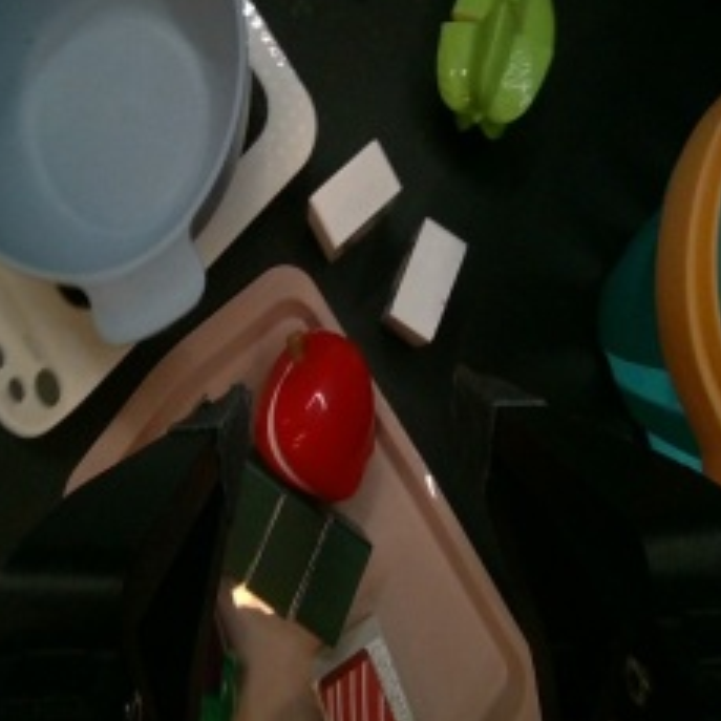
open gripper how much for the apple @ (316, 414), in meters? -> 0.048 meters
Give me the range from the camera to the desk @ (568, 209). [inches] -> 9.7 inches
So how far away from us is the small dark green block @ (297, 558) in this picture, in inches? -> 8.1 inches
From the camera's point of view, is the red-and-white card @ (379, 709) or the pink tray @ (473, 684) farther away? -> The pink tray
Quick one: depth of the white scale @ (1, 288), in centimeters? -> 22.9 centimeters
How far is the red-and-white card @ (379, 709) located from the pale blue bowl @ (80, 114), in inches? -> 9.0 inches
